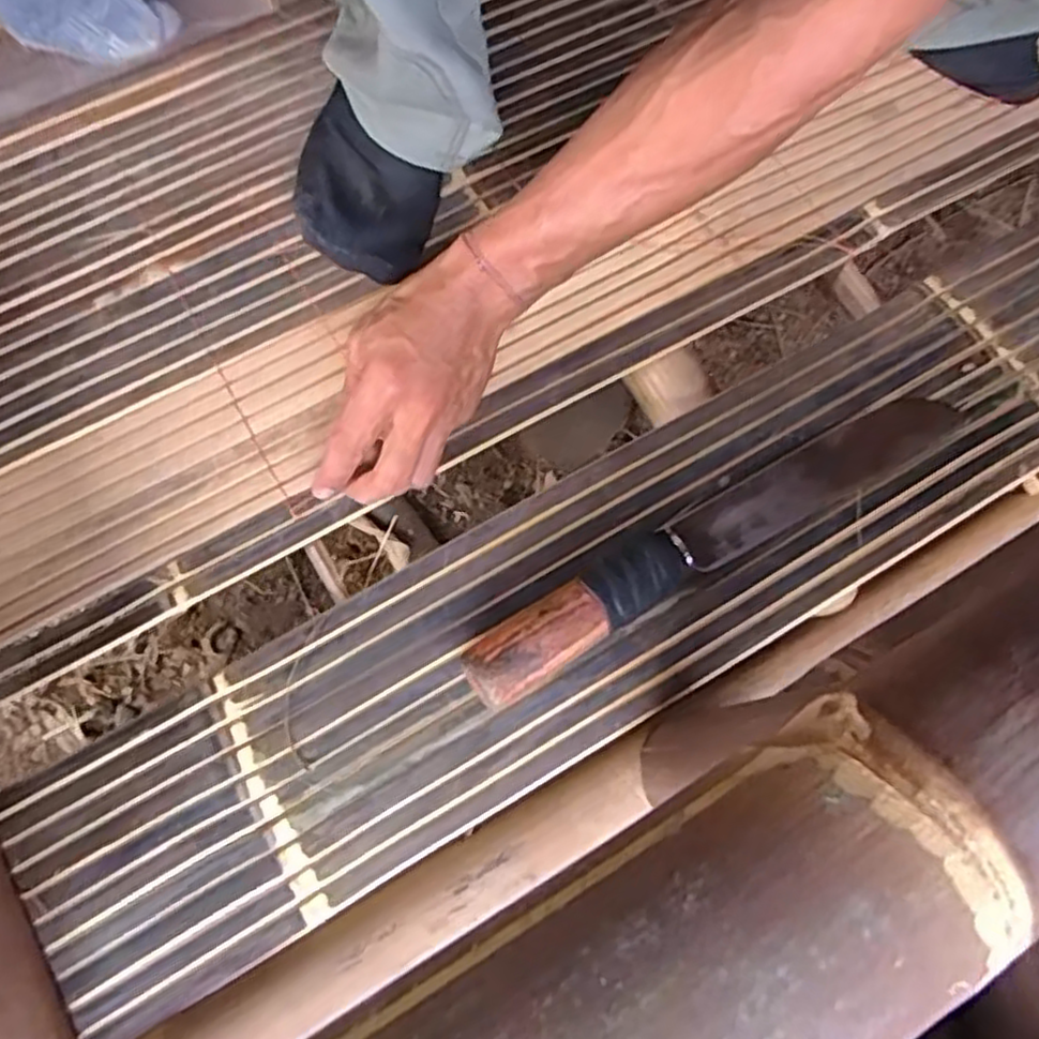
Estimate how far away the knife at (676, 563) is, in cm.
46.3
